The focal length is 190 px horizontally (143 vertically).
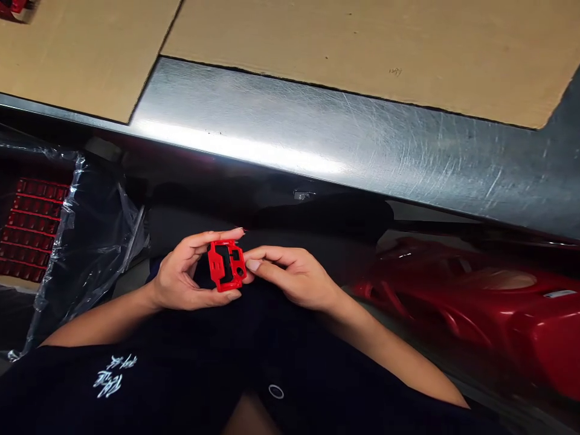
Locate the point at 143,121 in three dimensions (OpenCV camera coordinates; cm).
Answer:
(-15.8, -15.0, 17.2)

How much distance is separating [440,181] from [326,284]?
0.628ft

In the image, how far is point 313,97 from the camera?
0.770 ft

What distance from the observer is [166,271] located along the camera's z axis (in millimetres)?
170

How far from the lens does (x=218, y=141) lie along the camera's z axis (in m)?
0.203

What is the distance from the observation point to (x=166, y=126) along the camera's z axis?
7.17 inches

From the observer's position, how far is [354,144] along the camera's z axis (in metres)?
0.254

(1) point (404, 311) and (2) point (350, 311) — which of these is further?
(1) point (404, 311)

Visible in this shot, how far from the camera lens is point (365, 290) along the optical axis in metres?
1.096

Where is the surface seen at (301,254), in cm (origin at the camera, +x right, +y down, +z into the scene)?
(1.0, 5.5, 23.8)

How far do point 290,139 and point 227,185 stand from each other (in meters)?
0.553

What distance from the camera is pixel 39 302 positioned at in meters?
0.206

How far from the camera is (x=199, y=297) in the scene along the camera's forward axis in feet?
0.575

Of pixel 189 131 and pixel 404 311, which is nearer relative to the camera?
pixel 189 131

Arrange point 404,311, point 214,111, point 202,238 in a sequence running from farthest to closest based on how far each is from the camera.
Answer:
point 404,311 > point 214,111 > point 202,238

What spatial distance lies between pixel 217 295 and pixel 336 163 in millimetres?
225

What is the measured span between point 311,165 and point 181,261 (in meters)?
0.200

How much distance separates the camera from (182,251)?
173 mm

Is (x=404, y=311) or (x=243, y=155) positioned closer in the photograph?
(x=243, y=155)

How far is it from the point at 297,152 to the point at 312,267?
16.7cm

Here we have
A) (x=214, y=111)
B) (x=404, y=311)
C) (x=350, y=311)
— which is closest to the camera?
(x=214, y=111)

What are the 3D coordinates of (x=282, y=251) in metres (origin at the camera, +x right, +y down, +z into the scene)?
(-0.009, 0.052, 0.235)

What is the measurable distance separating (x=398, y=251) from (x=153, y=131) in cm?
121.7
